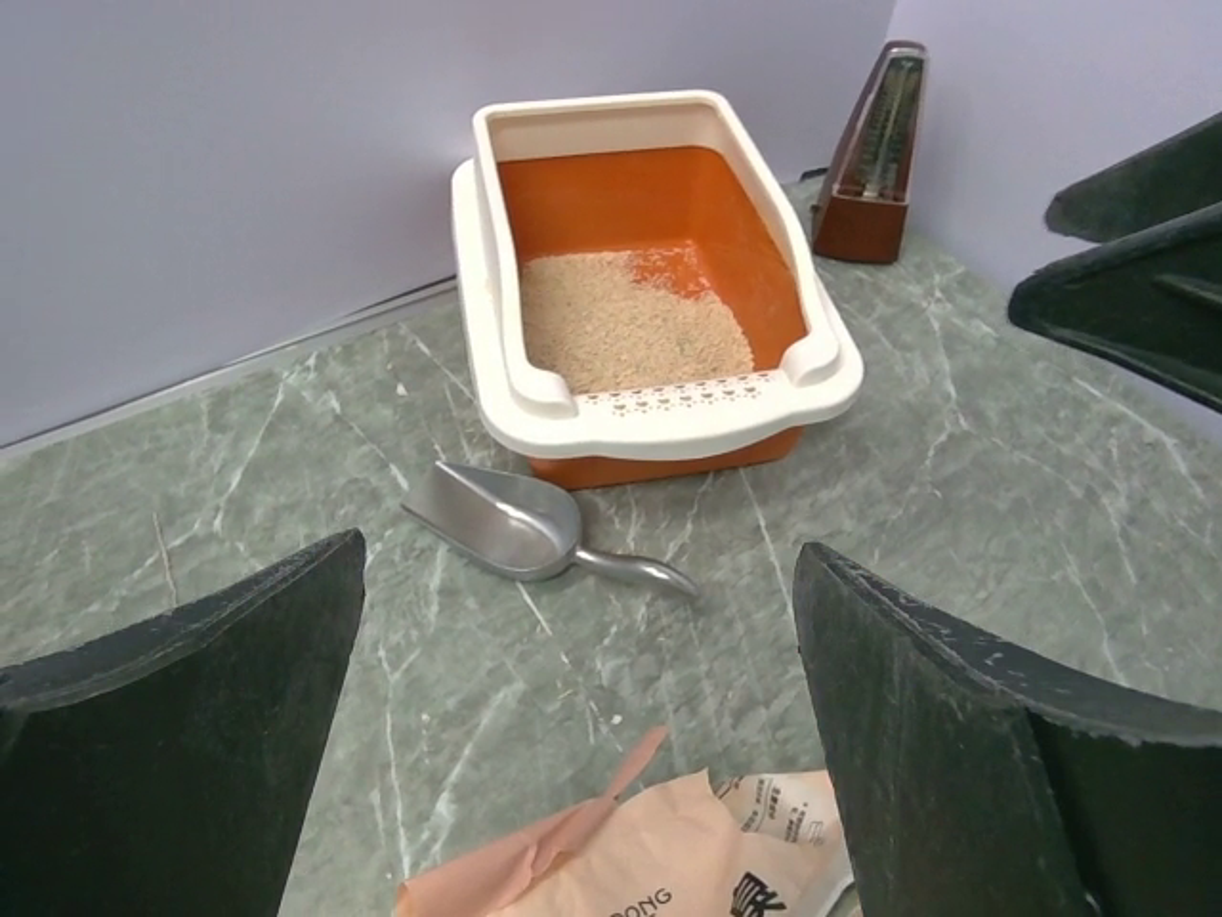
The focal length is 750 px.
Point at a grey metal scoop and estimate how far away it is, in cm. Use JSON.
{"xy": [516, 524], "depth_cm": 59.1}
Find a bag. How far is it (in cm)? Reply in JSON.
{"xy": [753, 849], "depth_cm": 33.1}
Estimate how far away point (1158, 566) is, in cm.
58.1
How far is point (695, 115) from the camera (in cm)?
70.4
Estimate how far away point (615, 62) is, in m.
0.707
